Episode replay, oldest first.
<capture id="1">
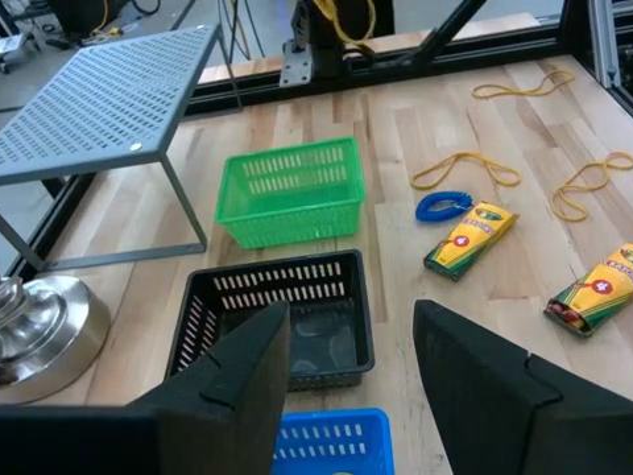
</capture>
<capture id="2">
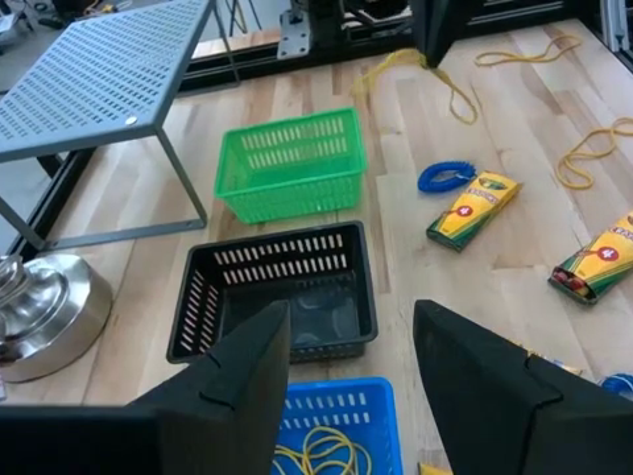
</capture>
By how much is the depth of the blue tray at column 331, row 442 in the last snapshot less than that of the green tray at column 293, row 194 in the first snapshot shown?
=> 22.1 cm
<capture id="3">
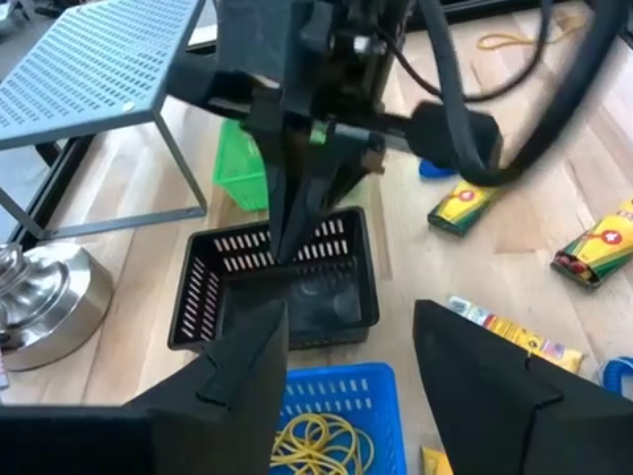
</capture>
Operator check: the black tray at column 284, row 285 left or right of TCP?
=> Left
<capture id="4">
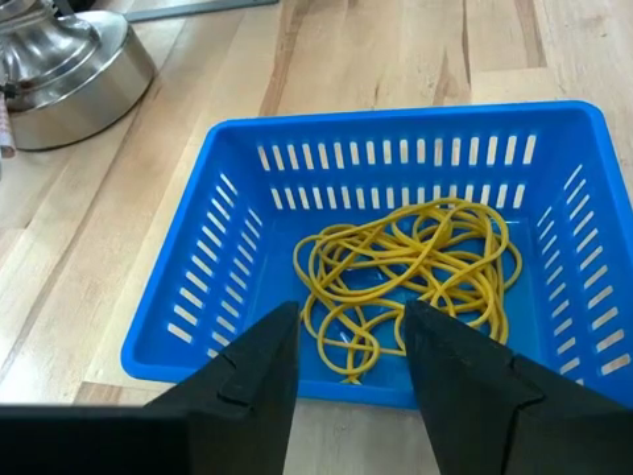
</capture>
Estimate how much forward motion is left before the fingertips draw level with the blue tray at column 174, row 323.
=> About 3.6 cm
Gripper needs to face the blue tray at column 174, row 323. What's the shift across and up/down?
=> 6.0 cm to the left; 2.4 cm down
